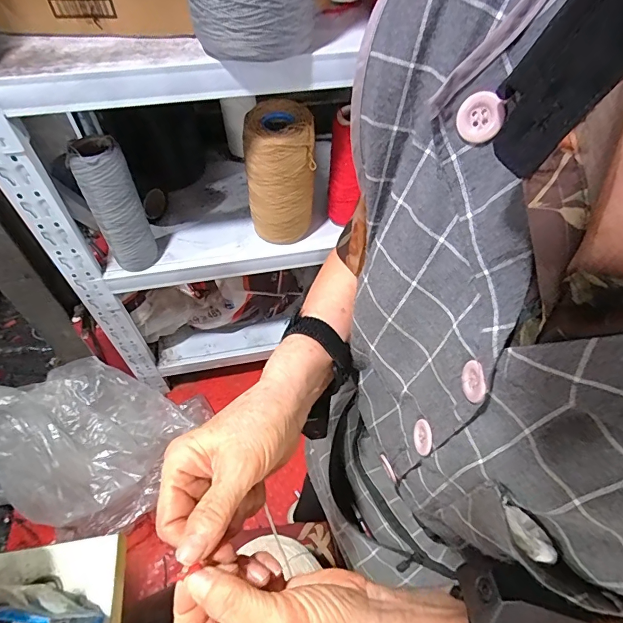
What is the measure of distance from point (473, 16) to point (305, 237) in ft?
2.819

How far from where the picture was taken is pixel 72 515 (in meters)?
1.068

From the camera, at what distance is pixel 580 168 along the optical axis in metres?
0.169

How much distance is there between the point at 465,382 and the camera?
0.242m

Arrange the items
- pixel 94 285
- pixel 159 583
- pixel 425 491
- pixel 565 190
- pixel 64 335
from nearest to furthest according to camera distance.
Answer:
pixel 565 190, pixel 425 491, pixel 94 285, pixel 159 583, pixel 64 335

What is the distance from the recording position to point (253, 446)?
25.5cm

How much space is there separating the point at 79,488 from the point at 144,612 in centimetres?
35.8

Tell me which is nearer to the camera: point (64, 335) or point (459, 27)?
point (459, 27)

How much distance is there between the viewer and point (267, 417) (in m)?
0.271

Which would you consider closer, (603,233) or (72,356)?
(603,233)

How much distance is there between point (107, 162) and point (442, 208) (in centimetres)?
72.7

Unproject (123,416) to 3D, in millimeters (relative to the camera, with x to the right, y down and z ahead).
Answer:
(-592, 331, 1313)

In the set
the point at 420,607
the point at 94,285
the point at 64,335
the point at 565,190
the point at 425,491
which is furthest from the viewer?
the point at 64,335

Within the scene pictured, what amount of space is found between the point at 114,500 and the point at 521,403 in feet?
3.983

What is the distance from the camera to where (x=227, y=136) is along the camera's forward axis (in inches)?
47.57

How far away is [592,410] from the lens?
0.187 meters

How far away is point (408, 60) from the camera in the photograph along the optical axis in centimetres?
23.2

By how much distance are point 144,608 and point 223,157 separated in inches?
49.28

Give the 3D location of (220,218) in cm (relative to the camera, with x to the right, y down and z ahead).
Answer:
(-24.2, -24.8, 110.6)

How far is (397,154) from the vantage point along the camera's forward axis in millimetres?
268

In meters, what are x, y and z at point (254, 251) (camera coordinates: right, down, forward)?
(-0.140, -0.150, 1.033)

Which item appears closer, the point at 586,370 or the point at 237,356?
the point at 586,370

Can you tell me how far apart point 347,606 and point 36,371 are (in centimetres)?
165.2
